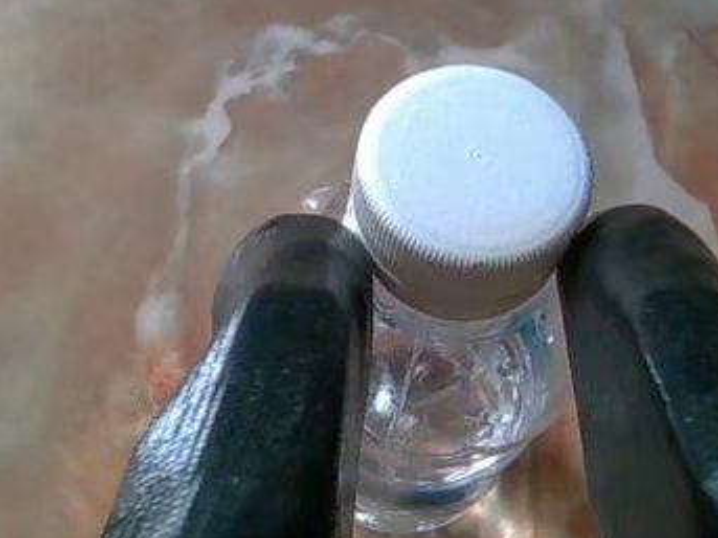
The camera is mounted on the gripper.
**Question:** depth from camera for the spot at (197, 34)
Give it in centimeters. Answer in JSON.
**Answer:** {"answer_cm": 27.0}

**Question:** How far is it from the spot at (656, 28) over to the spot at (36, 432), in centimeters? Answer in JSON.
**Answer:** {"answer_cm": 22.9}

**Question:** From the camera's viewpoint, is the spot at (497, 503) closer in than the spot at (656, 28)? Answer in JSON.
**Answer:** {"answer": true}

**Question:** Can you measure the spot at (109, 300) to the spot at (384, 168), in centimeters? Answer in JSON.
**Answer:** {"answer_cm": 15.7}

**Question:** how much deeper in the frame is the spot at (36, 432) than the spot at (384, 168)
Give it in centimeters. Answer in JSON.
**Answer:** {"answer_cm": 12.5}

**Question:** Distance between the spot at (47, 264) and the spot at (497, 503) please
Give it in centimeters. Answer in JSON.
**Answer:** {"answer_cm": 13.8}

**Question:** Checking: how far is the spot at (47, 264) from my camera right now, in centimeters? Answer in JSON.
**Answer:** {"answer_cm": 23.9}

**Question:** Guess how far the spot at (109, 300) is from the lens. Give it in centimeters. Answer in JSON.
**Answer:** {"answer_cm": 23.7}

